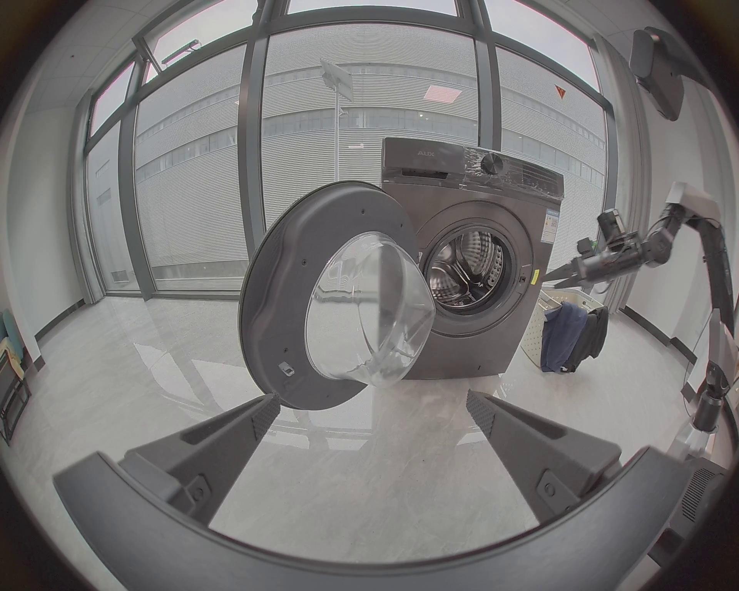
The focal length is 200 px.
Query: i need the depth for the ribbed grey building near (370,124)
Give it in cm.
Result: 96.9
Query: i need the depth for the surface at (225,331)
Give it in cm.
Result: 102.2
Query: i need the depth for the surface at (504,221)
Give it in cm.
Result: 50.2
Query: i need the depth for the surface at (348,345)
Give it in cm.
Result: 28.0
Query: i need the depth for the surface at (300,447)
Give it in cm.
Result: 51.4
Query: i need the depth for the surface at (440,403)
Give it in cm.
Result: 67.4
